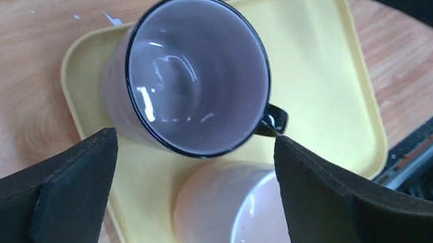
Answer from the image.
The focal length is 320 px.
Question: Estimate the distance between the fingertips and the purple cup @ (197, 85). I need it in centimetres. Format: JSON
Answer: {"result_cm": 10.5}

